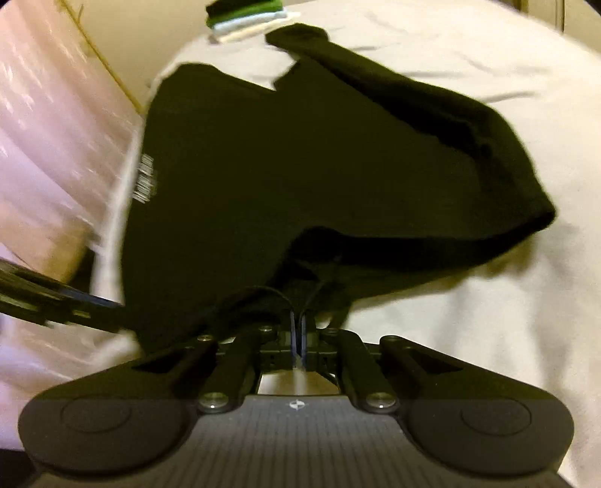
Q: I'd like to know how much farther the spot at pixel (110, 268) is than the spot at pixel (440, 442) from where the camera is.
A: ~10 inches
Q: between the spot at pixel (204, 458) and the spot at pixel (357, 52) which is further from camera
A: The spot at pixel (357, 52)
Q: Calculate the distance from the spot at pixel (110, 268) to the spot at pixel (150, 453).
A: ~14 inches
Q: what's the real distance the spot at pixel (357, 52) to the spot at pixel (440, 442)
A: ~26 inches
Q: camera to the spot at pixel (125, 412) distance pls
A: ~2 inches
Q: Distance between the spot at pixel (125, 412) and the spot at pixel (204, 458) please
A: ~1 inch
